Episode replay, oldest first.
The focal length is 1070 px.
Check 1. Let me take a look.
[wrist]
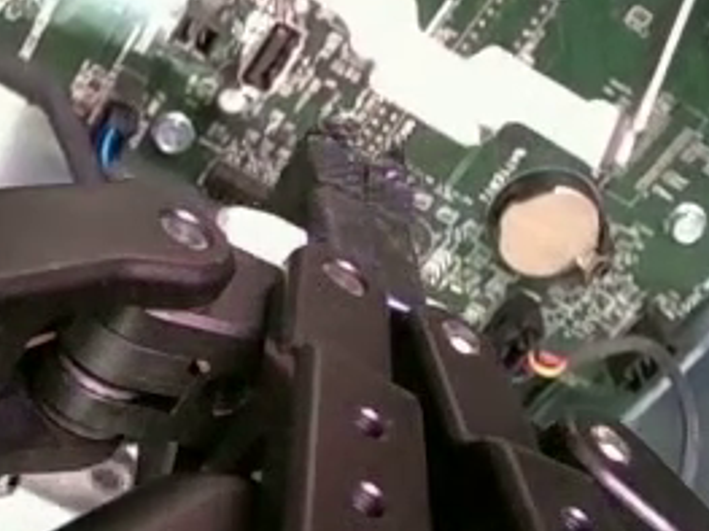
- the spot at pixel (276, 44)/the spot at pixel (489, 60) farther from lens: The spot at pixel (276, 44).
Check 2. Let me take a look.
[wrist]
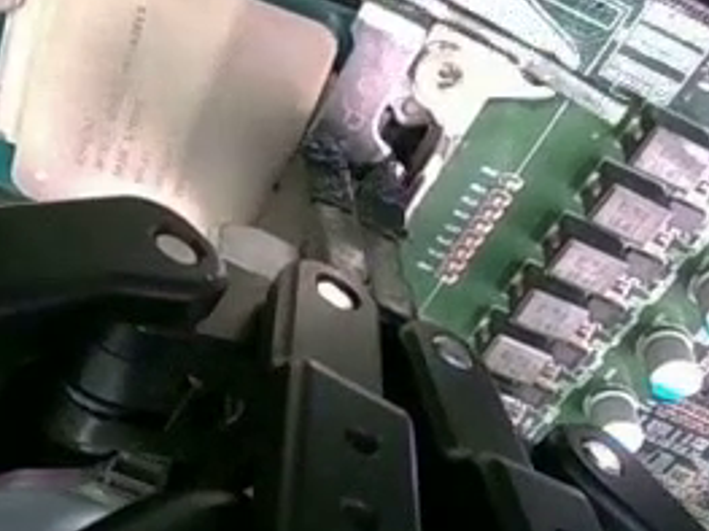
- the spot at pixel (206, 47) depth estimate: 14.2 centimetres.
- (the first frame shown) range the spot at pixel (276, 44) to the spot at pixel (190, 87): 2.4 centimetres.
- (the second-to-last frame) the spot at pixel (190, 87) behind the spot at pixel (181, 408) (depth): 8.5 centimetres.
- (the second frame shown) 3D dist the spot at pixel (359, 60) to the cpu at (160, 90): 2.8 centimetres.
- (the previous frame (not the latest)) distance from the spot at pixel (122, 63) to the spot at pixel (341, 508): 13.3 centimetres.
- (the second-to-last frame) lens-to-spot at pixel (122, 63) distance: 19.4 centimetres.
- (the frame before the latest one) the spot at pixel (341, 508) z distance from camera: 8.1 centimetres.
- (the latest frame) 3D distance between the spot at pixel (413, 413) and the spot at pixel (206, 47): 5.9 centimetres.
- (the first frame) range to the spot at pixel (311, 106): 20.0 centimetres.
